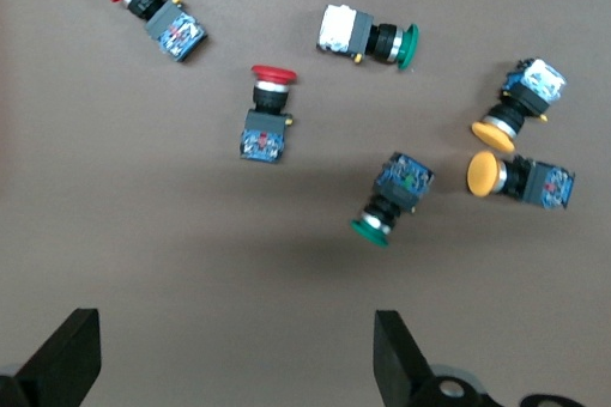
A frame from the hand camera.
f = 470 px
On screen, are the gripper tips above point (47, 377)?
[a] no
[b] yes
[b]
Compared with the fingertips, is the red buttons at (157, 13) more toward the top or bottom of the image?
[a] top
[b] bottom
[a]
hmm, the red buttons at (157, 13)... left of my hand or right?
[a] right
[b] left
[b]
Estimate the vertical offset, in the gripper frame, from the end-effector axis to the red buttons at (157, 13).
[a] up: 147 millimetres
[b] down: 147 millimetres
[a]
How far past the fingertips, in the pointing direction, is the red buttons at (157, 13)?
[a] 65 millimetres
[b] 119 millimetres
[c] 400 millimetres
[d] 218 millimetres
[d]
